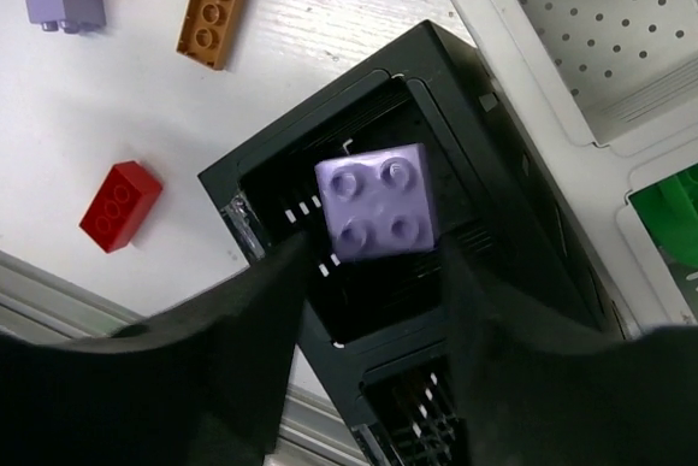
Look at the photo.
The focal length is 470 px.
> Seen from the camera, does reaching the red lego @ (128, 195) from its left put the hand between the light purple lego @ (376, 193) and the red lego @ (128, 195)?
no
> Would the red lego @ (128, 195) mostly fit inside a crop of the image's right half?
no
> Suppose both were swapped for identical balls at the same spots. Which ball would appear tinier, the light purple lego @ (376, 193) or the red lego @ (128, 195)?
the red lego
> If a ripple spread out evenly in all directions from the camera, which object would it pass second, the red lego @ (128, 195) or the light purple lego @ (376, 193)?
the red lego
